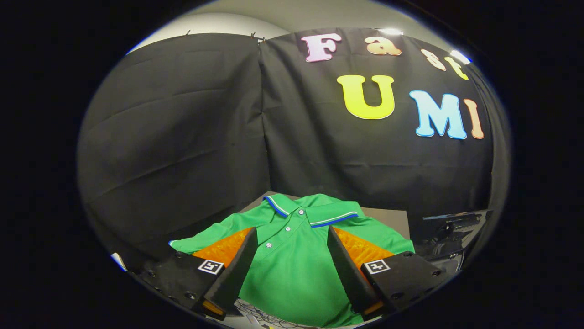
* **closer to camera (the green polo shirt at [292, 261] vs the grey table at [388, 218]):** the green polo shirt
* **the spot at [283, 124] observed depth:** 33 inches
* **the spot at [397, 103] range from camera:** 23 inches
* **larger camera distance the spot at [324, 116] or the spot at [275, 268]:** the spot at [324, 116]
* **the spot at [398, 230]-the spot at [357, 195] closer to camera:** the spot at [398, 230]
